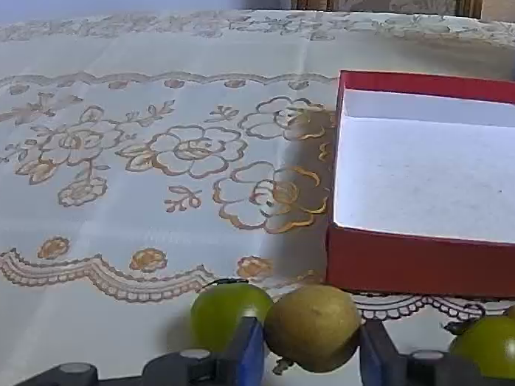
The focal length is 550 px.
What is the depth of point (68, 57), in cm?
51.7
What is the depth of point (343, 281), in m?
0.239
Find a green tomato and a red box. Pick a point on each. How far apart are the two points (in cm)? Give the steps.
Green tomato: at (219, 307), depth ~ 19.5 cm
Red box: at (465, 187), depth ~ 31.5 cm
Offset across the image ~ 13.1 cm
Depth offset = 31.5 - 19.5 = 12.0 cm
Straight-line distance = sqrt(offset across the image**2 + depth offset**2) = sqrt(13.1**2 + 12.0**2) = 17.8 cm
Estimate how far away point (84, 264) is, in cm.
25.1
